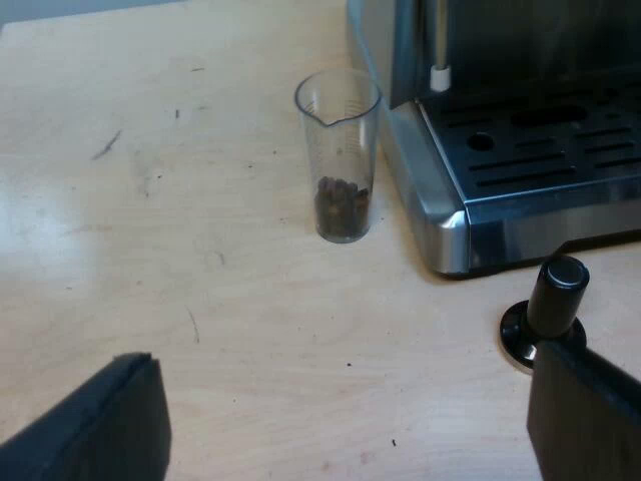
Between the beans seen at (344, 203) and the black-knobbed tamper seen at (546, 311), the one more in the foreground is the black-knobbed tamper.
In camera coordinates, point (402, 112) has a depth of 44.4 cm.
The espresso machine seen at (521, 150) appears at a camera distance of 40.6 cm.
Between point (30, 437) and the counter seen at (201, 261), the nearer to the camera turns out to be point (30, 437).
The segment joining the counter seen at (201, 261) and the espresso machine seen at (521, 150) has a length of 23.1 cm.
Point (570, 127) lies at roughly 42.0 cm from the camera.
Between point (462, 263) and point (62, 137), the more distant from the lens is point (62, 137).
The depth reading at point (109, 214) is 46.3 cm.
